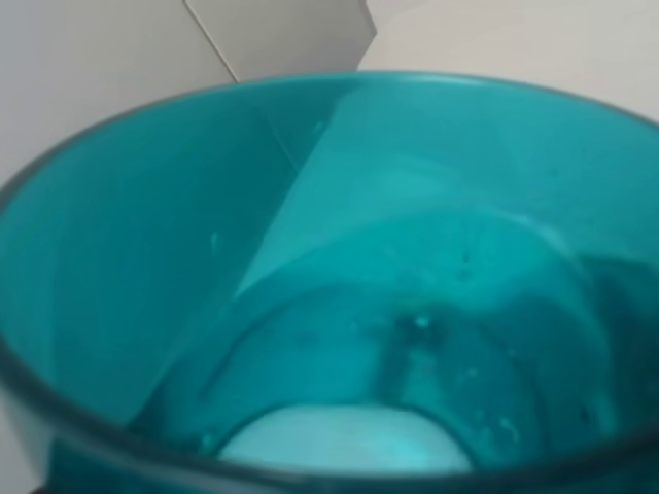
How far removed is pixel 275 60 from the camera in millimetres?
662

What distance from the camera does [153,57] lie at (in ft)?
1.847

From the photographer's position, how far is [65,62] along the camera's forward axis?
504 millimetres

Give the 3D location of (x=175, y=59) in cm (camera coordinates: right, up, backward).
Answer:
(-14.7, 17.7, -58.0)

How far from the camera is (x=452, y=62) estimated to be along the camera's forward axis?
56.1cm

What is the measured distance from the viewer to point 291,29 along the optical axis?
67.9 centimetres

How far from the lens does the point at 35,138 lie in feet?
1.606

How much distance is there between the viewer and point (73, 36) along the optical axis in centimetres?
50.9

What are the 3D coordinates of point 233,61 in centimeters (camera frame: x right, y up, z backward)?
(-10.1, 18.9, -62.5)

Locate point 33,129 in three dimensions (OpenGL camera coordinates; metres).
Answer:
(-0.233, 0.094, -0.488)

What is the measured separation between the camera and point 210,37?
605 millimetres

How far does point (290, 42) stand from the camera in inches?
26.64
